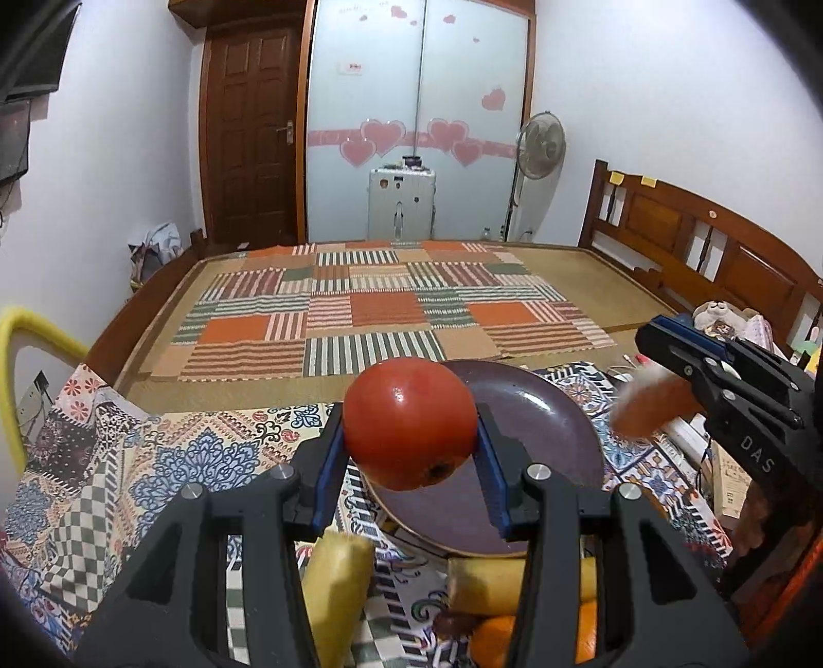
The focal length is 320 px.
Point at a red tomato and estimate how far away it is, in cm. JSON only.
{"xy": [410, 416], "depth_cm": 9.1}
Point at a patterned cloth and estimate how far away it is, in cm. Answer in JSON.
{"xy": [327, 309], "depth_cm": 79.3}
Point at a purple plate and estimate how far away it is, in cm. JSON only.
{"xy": [447, 513], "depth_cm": 18.6}
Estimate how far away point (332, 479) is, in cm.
8.1
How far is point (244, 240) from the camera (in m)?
2.374
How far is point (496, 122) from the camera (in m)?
1.783
